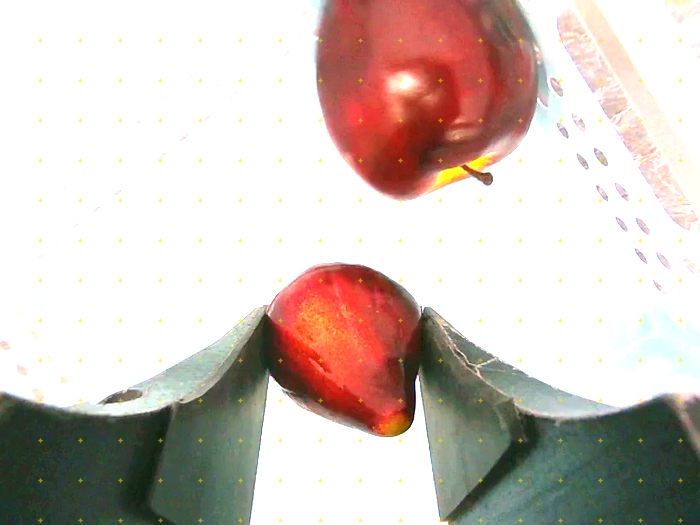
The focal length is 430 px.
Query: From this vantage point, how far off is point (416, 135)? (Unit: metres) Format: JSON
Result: {"estimate_m": 0.132}
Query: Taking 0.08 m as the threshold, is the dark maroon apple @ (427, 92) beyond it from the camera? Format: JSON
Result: {"estimate": true}
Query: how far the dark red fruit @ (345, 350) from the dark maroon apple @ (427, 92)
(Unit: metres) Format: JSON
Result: {"estimate_m": 0.079}
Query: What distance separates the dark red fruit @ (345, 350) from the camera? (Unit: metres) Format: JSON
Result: {"estimate_m": 0.111}
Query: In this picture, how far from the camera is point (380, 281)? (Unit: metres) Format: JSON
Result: {"estimate_m": 0.125}
